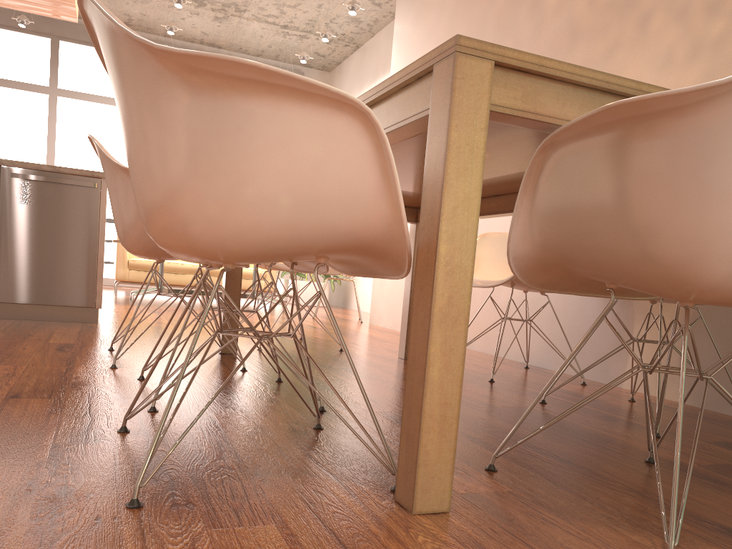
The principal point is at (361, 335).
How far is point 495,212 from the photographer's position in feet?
8.47

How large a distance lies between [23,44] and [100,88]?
3.18 feet

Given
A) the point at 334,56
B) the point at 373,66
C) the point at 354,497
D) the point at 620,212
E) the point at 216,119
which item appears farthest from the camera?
the point at 334,56

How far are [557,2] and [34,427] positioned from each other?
341 centimetres

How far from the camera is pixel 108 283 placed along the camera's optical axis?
8538 mm

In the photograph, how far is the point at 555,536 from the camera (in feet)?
3.48

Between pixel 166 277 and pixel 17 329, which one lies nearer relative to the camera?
pixel 17 329

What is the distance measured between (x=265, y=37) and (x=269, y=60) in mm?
839

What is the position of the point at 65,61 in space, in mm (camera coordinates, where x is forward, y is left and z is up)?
(8057, 3778, 3499)

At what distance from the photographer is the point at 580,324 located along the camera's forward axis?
126 inches

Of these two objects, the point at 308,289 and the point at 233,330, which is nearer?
the point at 233,330

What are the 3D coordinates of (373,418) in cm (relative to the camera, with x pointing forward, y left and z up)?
(123, -2, -16)

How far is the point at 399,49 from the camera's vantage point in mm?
5374

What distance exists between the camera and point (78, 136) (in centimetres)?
821

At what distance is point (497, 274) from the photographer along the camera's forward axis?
10.6 feet

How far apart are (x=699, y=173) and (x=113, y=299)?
5.97 metres

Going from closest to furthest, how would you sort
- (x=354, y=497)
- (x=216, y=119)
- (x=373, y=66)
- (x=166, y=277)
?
(x=216, y=119)
(x=354, y=497)
(x=166, y=277)
(x=373, y=66)

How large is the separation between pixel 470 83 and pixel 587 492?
0.84m

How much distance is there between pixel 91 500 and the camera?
1048 mm

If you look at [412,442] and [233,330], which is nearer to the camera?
[412,442]

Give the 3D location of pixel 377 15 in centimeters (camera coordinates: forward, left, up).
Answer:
(719, -18, 365)

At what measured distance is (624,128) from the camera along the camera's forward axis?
105cm

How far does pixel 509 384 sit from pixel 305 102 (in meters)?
1.94
